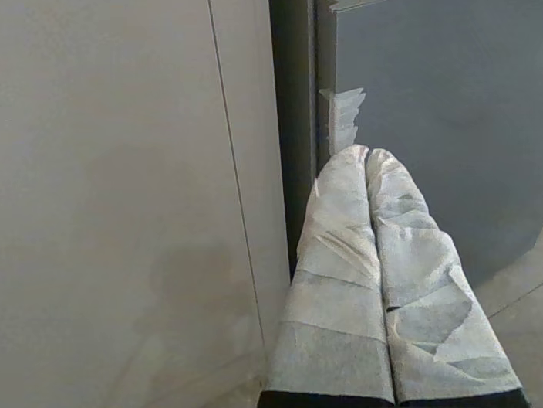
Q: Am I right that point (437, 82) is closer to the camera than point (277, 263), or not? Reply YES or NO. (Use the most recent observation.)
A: YES
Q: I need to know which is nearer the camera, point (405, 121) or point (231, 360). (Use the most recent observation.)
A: point (405, 121)
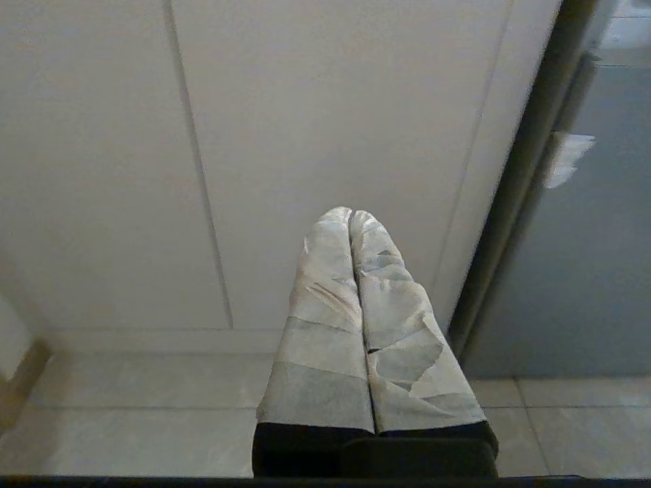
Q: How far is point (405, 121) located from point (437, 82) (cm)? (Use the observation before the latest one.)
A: about 6.5 cm
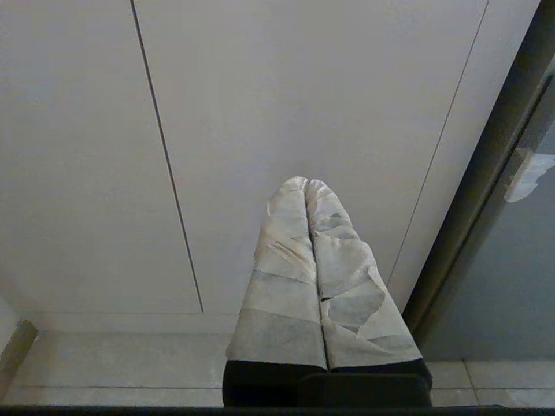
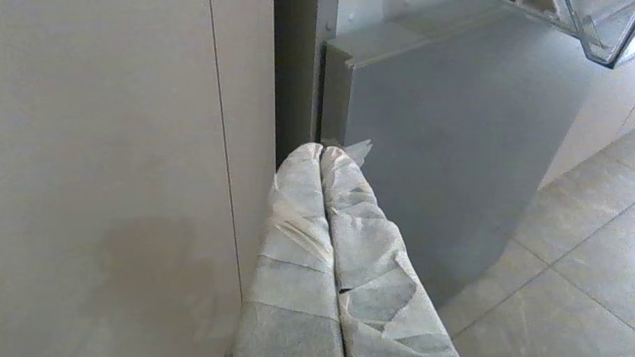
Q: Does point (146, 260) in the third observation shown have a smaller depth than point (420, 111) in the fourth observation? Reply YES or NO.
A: NO
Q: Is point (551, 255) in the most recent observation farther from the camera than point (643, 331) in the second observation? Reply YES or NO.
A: YES
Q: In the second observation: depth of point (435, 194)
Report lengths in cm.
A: about 78.6 cm
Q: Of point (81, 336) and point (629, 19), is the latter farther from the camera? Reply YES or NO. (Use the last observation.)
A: NO
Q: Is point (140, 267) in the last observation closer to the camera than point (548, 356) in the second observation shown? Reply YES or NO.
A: YES
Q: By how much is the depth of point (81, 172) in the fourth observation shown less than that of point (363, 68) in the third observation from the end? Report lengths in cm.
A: 22.8 cm
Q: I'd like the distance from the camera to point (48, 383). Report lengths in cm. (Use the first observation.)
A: about 75.3 cm
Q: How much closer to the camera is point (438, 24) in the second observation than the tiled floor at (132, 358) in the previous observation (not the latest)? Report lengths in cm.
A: 40.9 cm
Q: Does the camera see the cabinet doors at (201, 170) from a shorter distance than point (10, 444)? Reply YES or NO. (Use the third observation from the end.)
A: YES
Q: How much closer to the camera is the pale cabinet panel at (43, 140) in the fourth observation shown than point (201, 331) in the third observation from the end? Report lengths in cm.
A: 70.0 cm
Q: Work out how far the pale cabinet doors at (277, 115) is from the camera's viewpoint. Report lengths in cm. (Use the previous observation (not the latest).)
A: about 56.8 cm
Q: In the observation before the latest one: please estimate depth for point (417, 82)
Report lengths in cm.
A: about 53.6 cm
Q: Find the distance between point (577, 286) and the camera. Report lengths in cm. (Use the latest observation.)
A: about 124.1 cm
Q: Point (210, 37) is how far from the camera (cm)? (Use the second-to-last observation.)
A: about 48.5 cm
